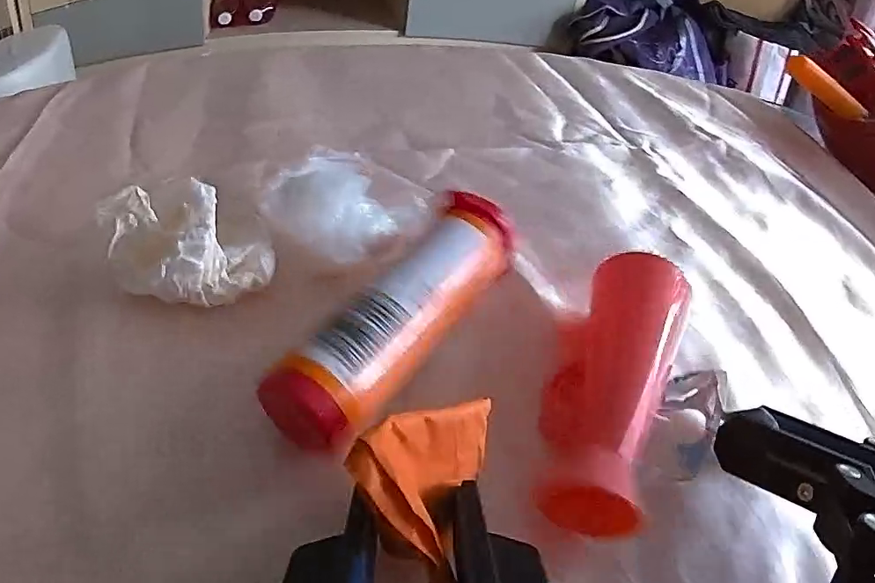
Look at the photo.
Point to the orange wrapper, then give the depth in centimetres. column 426, row 457, 11 centimeters
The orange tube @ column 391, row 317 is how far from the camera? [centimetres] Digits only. 14
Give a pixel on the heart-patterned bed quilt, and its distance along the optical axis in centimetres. not in frame
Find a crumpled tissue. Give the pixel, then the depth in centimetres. column 180, row 246, 14 centimeters
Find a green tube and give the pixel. no green tube in this image
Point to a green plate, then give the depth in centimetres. no green plate in this image
